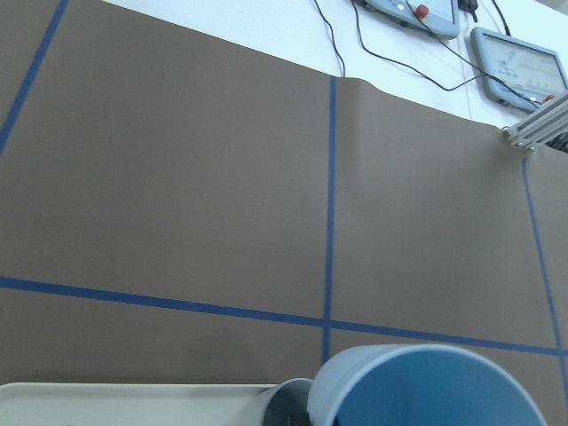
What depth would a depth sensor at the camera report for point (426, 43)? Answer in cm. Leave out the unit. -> 98.1
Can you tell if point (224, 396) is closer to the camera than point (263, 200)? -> yes
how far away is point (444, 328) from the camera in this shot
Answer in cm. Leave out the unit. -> 56.7
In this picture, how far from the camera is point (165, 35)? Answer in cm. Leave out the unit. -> 58.3
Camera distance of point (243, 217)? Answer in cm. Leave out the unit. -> 51.9
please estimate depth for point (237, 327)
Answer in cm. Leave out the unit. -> 46.3
